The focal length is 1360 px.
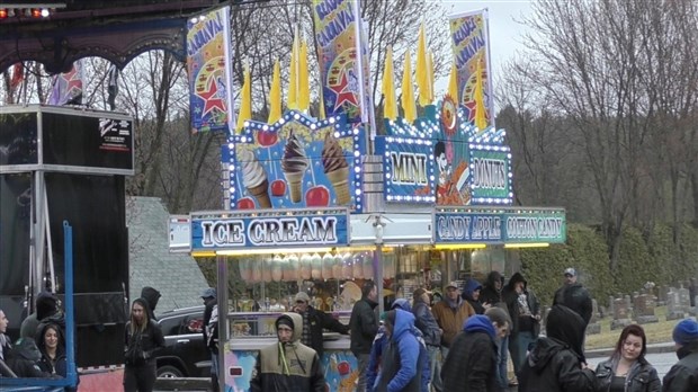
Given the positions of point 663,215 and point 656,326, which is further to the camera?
point 663,215

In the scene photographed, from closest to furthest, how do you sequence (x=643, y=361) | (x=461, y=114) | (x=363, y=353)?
(x=643, y=361) → (x=363, y=353) → (x=461, y=114)

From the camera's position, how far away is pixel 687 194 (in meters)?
54.2

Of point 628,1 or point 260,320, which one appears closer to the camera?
point 260,320

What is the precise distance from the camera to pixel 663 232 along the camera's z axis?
47.8 m

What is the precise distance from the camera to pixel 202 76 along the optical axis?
18.8m

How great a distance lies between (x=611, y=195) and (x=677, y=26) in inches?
232

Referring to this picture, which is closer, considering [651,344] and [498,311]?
[498,311]

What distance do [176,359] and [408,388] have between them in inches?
444

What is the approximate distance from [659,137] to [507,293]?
1062 inches

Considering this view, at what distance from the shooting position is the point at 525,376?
9.31m

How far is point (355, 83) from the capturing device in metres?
18.3

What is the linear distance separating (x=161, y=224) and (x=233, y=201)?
1690cm

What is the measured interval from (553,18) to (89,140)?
32996 mm

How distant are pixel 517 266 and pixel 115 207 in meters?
10.0

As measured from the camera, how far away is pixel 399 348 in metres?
12.0

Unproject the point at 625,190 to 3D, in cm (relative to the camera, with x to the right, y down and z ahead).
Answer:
(907, -17, 4462)

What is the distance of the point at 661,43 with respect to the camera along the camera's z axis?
43719 millimetres

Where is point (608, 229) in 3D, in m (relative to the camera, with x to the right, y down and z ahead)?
(8.50, 1.09, 44.53)

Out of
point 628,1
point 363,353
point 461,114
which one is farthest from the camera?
point 628,1

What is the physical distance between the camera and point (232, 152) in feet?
63.0

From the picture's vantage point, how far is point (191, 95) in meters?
19.0

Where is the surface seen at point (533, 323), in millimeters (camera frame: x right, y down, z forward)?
(2705, 1877, 19984)
